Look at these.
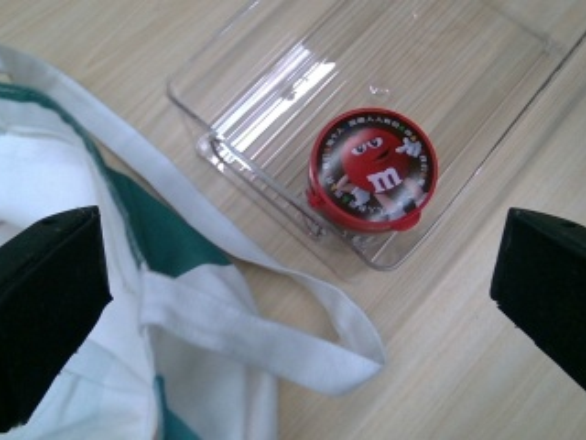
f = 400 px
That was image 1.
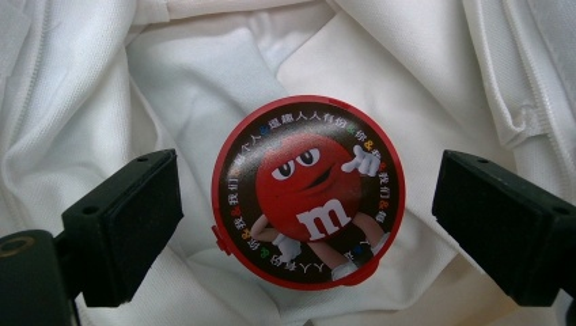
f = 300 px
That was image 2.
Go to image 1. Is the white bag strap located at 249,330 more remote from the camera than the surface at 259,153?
No
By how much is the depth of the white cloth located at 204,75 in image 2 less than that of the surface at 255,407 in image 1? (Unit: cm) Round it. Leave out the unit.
3
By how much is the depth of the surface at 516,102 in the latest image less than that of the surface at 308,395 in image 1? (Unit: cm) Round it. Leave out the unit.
13
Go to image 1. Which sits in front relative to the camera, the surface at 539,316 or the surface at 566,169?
surface at 539,316
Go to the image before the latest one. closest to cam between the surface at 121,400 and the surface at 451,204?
surface at 121,400
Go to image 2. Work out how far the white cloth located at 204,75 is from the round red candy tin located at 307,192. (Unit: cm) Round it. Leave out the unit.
11
